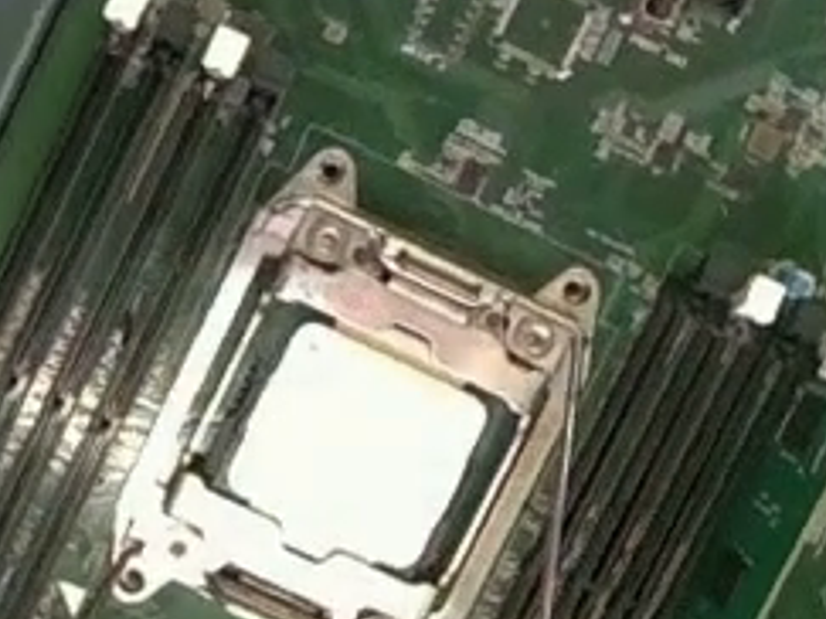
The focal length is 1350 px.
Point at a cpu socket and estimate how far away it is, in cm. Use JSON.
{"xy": [362, 420], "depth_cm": 27.3}
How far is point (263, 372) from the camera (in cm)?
27.4
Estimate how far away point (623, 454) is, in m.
0.282
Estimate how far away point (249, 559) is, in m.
0.277
